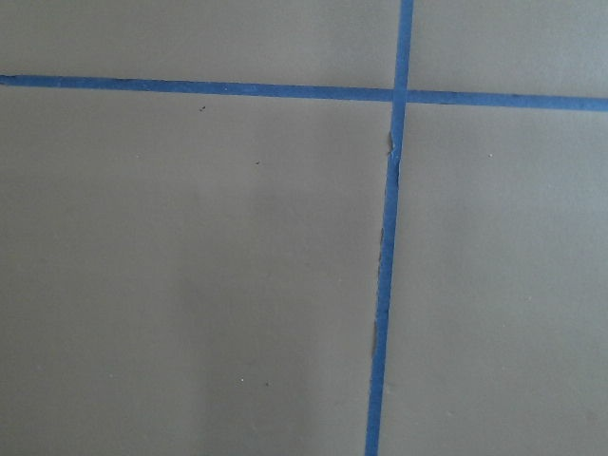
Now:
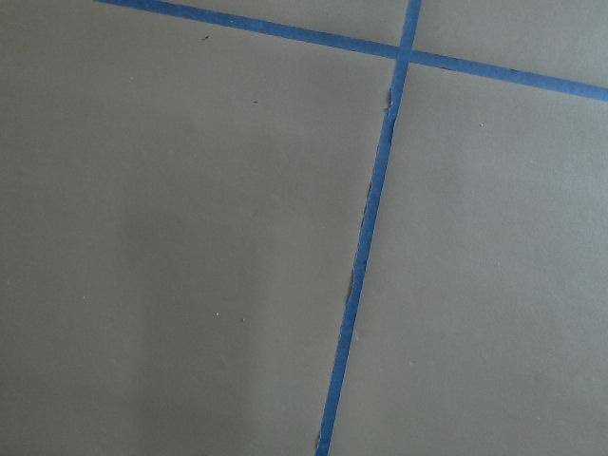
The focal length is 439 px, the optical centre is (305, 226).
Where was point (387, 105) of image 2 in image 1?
[389, 149]
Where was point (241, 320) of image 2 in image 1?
[268, 384]
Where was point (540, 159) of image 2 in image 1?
[558, 182]
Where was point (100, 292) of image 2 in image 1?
[126, 368]
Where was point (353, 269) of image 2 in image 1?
[376, 319]
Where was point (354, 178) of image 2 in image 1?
[365, 225]
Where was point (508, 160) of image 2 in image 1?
[524, 187]
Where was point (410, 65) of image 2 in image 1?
[408, 105]
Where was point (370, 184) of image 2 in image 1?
[382, 230]
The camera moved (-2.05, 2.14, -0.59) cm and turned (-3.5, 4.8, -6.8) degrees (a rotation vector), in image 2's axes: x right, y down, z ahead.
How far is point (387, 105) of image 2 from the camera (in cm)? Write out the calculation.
In image 1: (389, 149)
Lens distortion: small
Corrected for the turn = (389, 149) rotated by (3.5, -4.8, 6.8) degrees = (362, 131)
Shift in y = 131 - 105 = 26 px
Pixels from centre = 131 - 226 = -95 px
Depth = (focal length · move down - pixels from centre · move ahead) / shift = (439 · 2.14 - (-95) · (-0.59)) / 26 = (939.46 - 56.05) / 26 = 883.41 / 26 = 34.0 cm
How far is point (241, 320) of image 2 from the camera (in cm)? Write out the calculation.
In image 1: (268, 384)
Lens distortion: small
Corrected for the turn = (268, 384) rotated by (3.5, -4.8, 6.8) degrees = (215, 349)
Shift in y = 349 - 320 = 29 px
Pixels from centre = 349 - 226 = 123 px
Depth = (focal length · move down - pixels from centre · move ahead) / shift = (439 · 2.14 - 123 · (-0.59)) / 29 = (939.46 - (-72.57)) / 29 = 1012.03 / 29 = 34.9 cm
